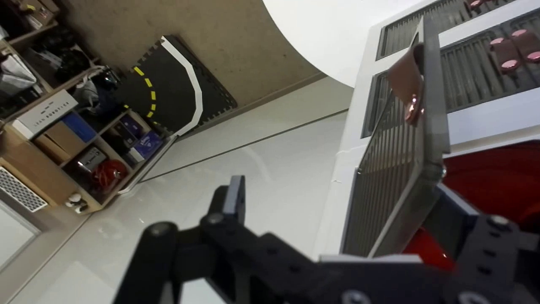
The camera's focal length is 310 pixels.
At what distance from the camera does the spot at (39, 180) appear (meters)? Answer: Approximately 1.833 m.
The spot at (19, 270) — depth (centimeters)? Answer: Approximately 179.8 cm.
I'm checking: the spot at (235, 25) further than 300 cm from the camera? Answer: No.
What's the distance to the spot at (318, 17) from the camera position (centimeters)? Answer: Approximately 86.8 cm.
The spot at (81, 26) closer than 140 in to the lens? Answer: Yes.
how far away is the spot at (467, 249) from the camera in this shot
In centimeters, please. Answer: Approximately 9.3 cm.
